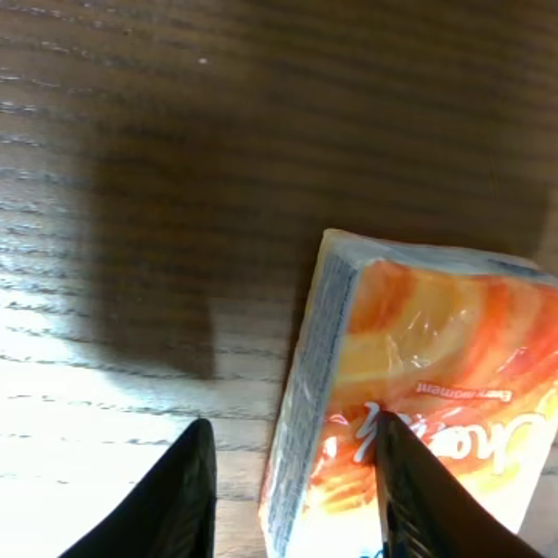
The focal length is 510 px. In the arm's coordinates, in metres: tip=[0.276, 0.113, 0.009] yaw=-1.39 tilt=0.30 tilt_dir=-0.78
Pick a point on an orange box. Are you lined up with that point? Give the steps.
Orange box: pixel (447, 332)
Going straight down, the gripper lands at: (261, 406)
Error right in the image: about 0.031 m
Error up in the image: about 0.024 m
Image right, in the arm's axes = (cos(yaw), sin(yaw)) = (cos(-1.39), sin(-1.39)) = (0.180, -0.984)
Image up, in the arm's axes = (-sin(yaw), cos(yaw)) = (0.984, 0.180)
Move = error right * image right + error up * image up = 0.031 * (0.180, -0.984) + 0.024 * (0.984, 0.180) = (0.029, -0.026) m
Target = tip + move = (0.276, 0.113) + (0.029, -0.026) = (0.305, 0.087) m
Distance to move = sqrt(0.029^2 + (-0.026)^2) = 0.039 m
Lined up (within 0.02 m)? 0.039 >= 0.02, so no
